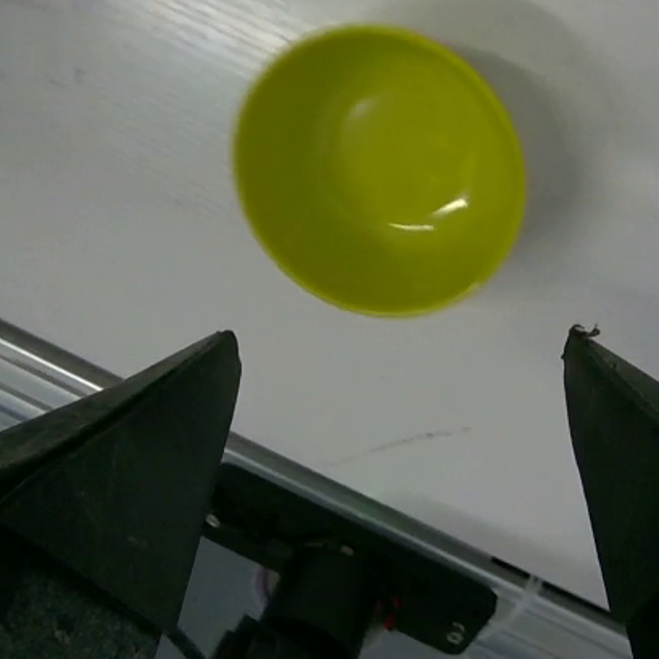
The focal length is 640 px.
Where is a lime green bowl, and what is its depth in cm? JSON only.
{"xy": [381, 176], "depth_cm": 27.1}
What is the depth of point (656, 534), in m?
0.088
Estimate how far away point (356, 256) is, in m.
0.273
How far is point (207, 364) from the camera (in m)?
0.127
